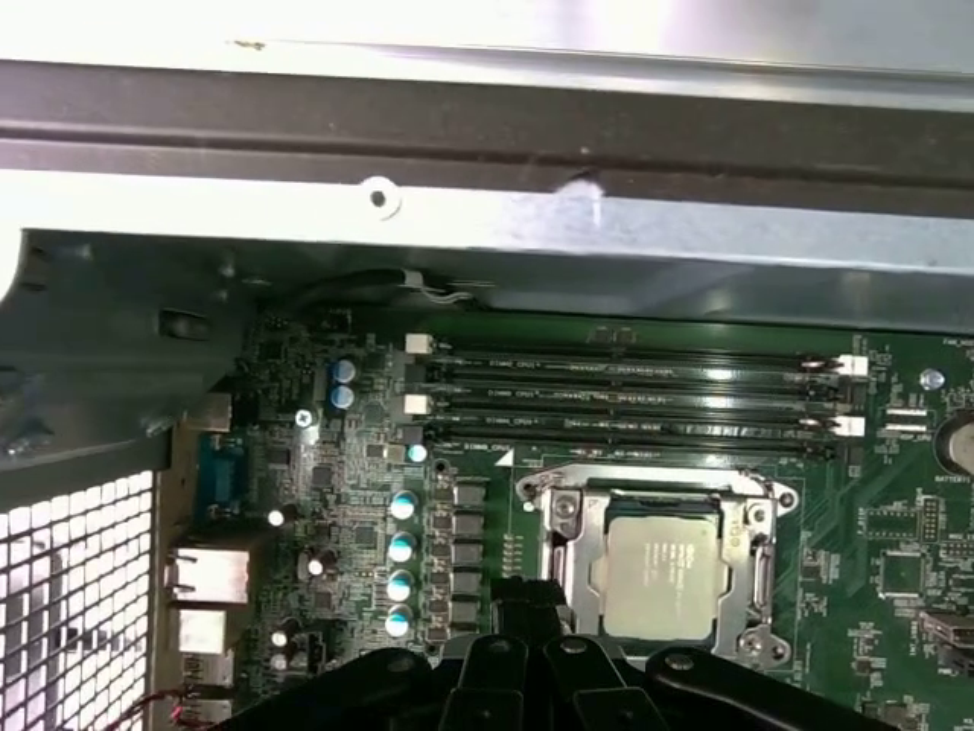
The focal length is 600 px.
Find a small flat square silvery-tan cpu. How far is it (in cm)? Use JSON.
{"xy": [656, 571], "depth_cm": 21.0}
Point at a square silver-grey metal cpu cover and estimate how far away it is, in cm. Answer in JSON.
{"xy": [757, 565], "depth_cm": 21.3}
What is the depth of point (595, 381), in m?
0.217
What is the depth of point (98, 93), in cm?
6.7
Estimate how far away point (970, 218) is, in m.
0.070
